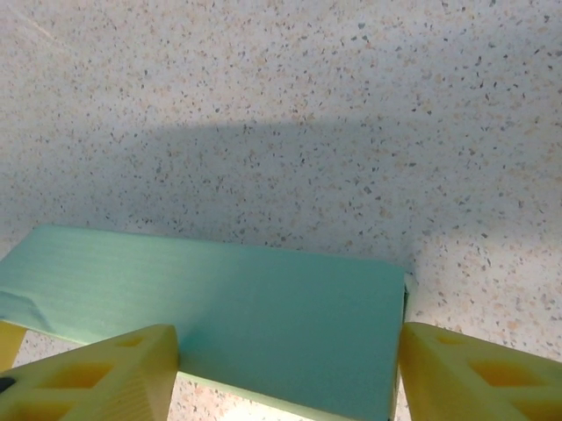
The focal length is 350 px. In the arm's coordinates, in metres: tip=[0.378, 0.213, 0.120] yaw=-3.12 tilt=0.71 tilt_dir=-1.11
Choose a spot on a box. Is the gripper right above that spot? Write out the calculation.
Box: pixel (219, 307)
Spot straight below the gripper: (287, 341)
Error right in the picture ≈ -0.021 m
Error up in the picture ≈ 0.008 m
Picture right, in the arm's axes = (cos(yaw), sin(yaw)) = (cos(-3.12), sin(-3.12)) = (-1.000, -0.022)
Picture up, in the arm's axes = (-sin(yaw), cos(yaw)) = (0.022, -1.000)
Move = error right · picture right + error up · picture up = -0.021 · (-1.000, -0.022) + 0.008 · (0.022, -1.000) = (0.021, -0.008) m
Target = tip + move = (0.378, 0.213) + (0.021, -0.008) = (0.399, 0.205) m
Distance to move = √(0.021² + (-0.008)²) = 0.022 m
Lined up (within 0.02 m)? 0.022 ≥ 0.02, so no
